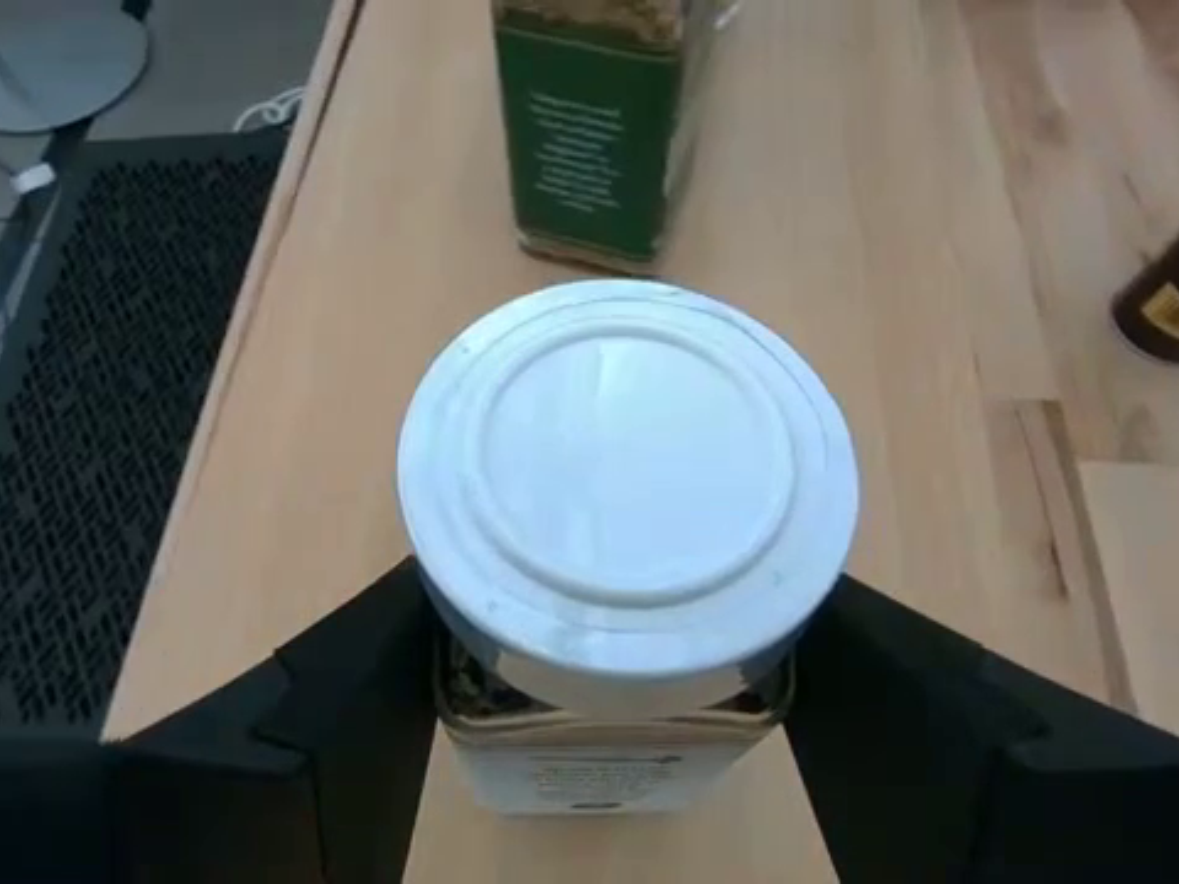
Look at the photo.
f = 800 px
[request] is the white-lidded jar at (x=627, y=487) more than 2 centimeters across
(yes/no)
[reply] yes
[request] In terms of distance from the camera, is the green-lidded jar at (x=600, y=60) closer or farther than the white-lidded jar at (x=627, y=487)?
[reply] farther
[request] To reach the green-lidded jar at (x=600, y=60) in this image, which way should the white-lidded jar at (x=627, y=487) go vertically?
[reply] up
